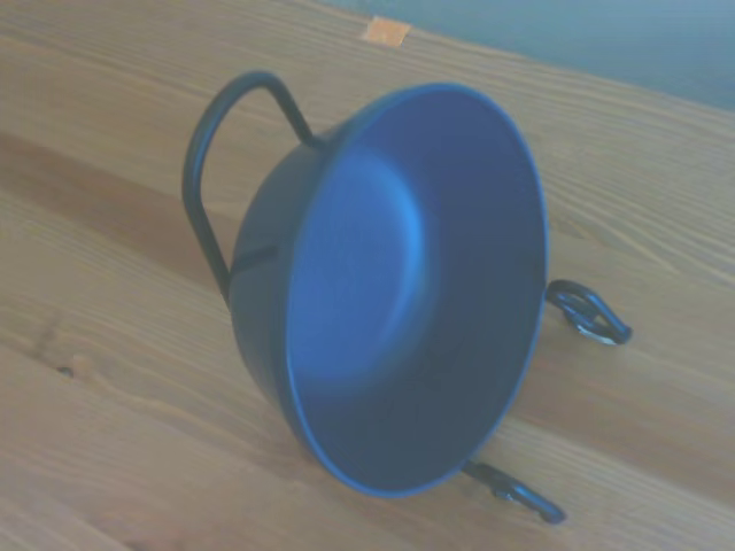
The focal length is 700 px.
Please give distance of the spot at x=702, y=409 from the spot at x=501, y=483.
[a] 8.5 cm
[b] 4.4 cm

[a] 8.5 cm

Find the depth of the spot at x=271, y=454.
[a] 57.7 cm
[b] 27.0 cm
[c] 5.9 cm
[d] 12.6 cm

[b] 27.0 cm

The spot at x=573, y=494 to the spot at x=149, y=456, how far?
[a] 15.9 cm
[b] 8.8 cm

[a] 15.9 cm

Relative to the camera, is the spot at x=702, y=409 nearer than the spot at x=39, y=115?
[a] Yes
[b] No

[a] Yes

